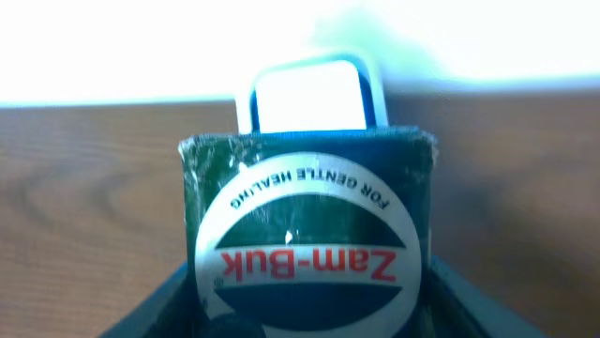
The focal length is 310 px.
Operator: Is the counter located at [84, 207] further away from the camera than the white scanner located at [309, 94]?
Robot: yes
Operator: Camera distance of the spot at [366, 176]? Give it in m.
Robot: approximately 0.067 m
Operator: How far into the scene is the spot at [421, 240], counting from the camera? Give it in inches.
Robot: approximately 2.8 in
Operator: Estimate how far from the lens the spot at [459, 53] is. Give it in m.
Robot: approximately 0.277 m
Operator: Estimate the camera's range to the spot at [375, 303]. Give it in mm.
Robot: approximately 67 mm
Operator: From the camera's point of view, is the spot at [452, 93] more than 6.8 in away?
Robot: yes
